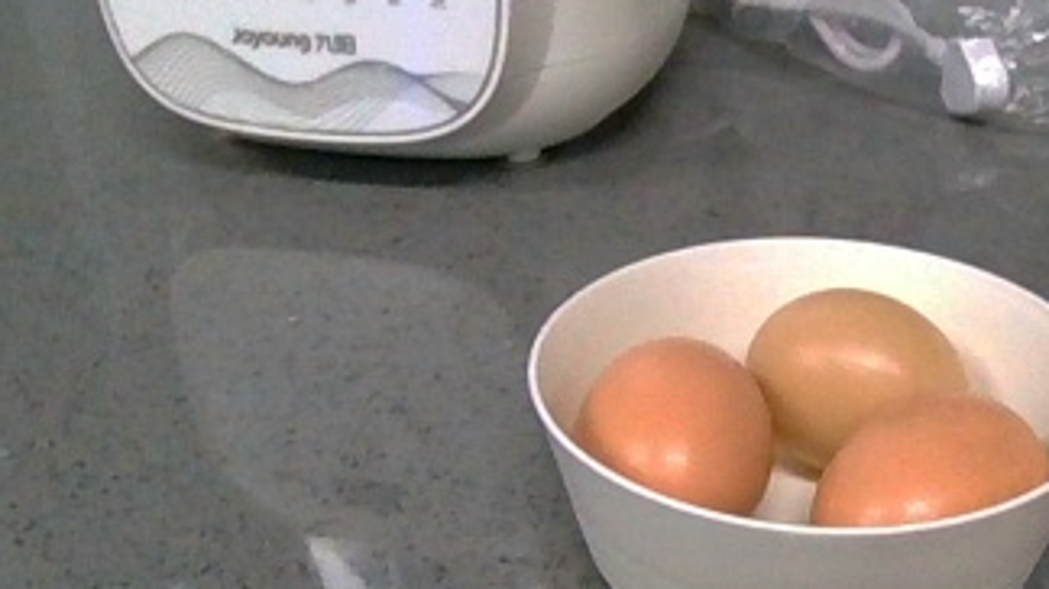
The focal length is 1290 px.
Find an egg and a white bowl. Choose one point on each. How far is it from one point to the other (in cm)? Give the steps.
Egg: at (671, 415), depth ≈ 26.2 cm
White bowl: at (736, 587), depth ≈ 23.1 cm
Difference across the image ≈ 3.3 cm
Depth difference = 26.2 - 23.1 = 3.1 cm
Total distance = sqrt(difference across the image^2 + depth difference^2) = sqrt(3.3^2 + 3.1^2) = 4.5 cm
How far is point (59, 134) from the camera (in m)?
0.514
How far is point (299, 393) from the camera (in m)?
0.343
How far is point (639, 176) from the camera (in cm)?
48.1
